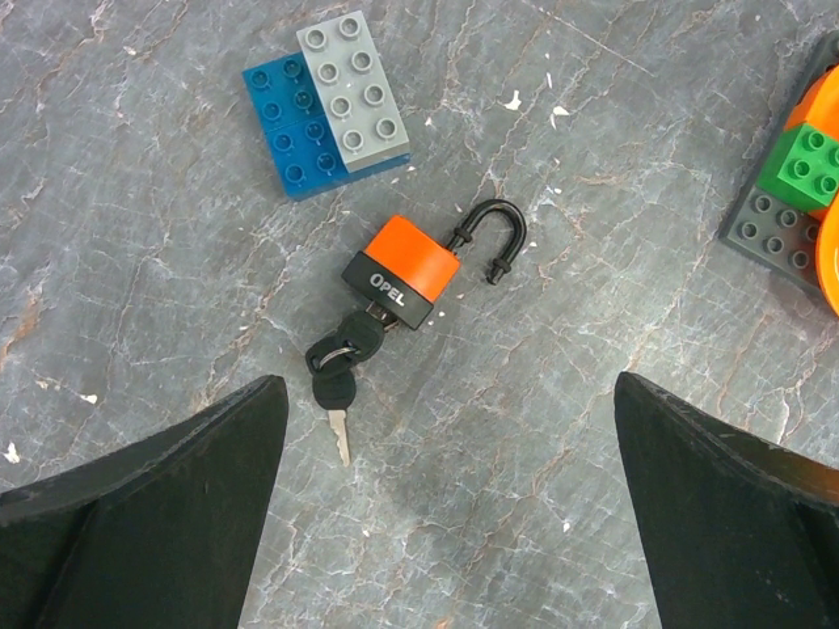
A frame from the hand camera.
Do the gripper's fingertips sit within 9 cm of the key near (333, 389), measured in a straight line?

Nope

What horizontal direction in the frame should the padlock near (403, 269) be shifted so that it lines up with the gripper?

Right

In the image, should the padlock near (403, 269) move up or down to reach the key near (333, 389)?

Down

